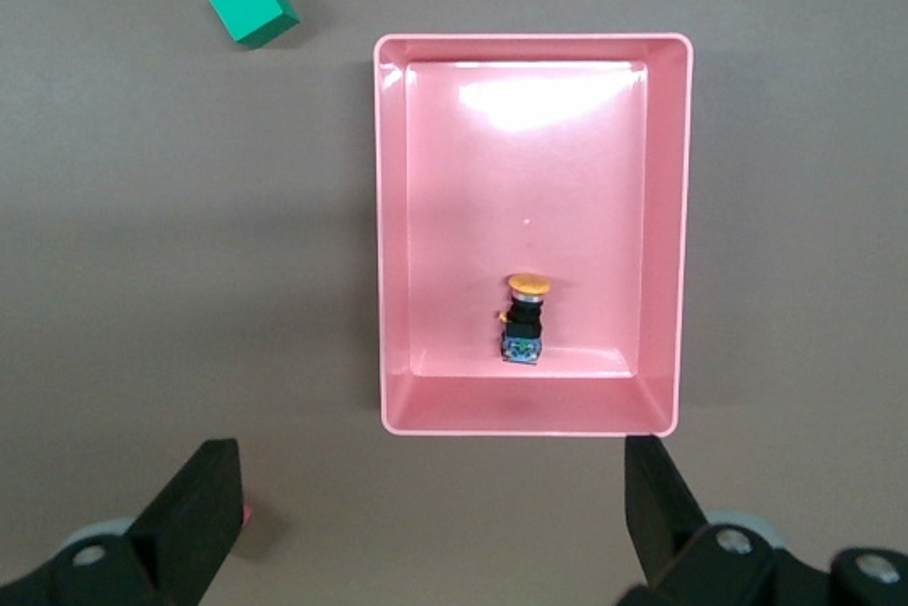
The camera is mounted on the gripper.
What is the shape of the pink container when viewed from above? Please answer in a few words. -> Rectangular with rounded corners.
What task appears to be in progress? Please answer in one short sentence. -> The robot appears to be moving small objects into or out of a pink tray.
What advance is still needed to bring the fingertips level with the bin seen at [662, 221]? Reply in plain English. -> Approx. 15.2 inches.
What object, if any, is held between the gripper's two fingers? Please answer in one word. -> Nothing.
